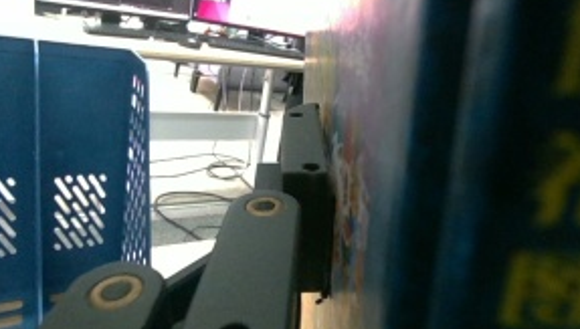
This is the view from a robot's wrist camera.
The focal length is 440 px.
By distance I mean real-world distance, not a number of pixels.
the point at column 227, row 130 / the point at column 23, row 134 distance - 185.1 centimetres
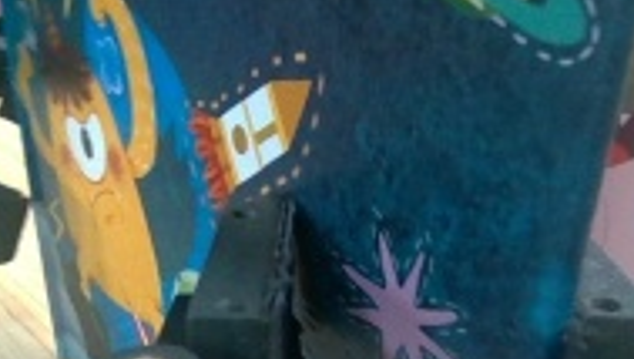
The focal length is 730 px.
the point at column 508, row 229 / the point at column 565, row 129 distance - 1.2 centimetres
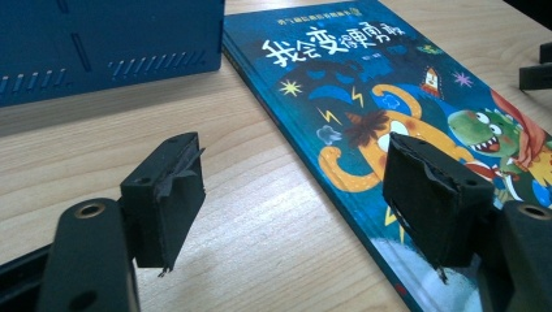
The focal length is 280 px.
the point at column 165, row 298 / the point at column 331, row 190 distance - 10.1 centimetres
